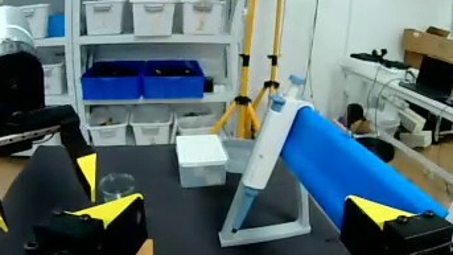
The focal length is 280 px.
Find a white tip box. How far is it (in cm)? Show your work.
Position in the image: (204, 159)
Endpoints: (178, 162), (227, 158)
Size in pixels = sqrt((227 - 178)^2 + (162 - 158)^2) = 49 px
Real size: about 10.4 cm
Depth = focal length * real size / size in pixels = 280 * 10.4 / 49 = 59.4 cm
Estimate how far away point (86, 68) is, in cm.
190.2
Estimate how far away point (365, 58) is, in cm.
226.7
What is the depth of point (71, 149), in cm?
22.6
